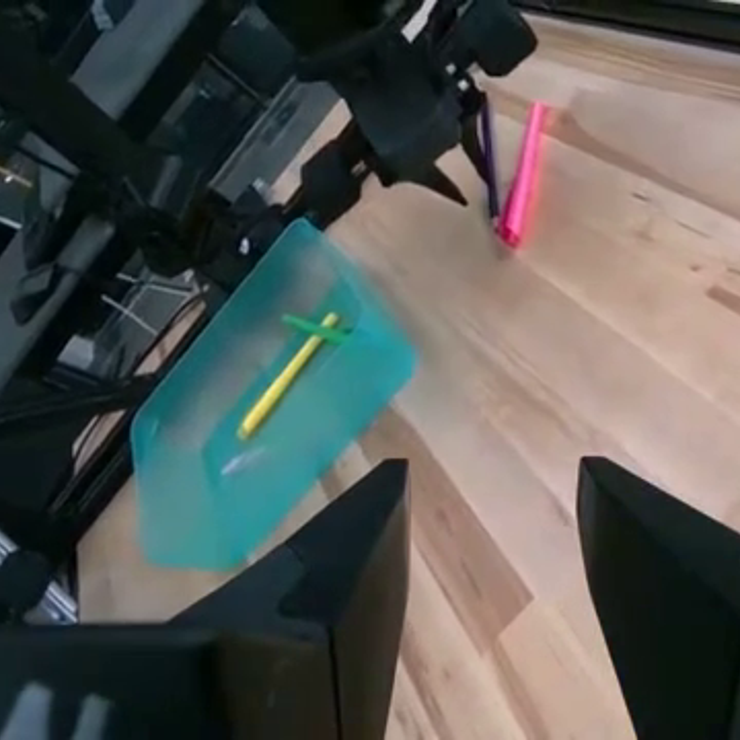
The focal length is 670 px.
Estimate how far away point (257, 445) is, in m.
0.577
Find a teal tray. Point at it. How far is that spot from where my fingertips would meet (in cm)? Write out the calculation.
Where the fingertips would meet: pixel (506, 483), depth ≈ 10.9 cm
Teal tray: pixel (225, 484), depth ≈ 58.2 cm
Forward = object depth - fingertip depth = 58.2 - 10.9 = 47.3 cm
Right of the fingertips ≈ -20.0 cm
Down from the fingertips ≈ 8.1 cm
Straight-line distance = √(forward² + right² + down²) = √(47.3² + (-20.0)² + 8.1²) = 52.0 cm
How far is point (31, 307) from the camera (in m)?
1.049
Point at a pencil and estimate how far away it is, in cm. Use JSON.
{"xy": [255, 414], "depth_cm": 58.9}
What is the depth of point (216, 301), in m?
0.721
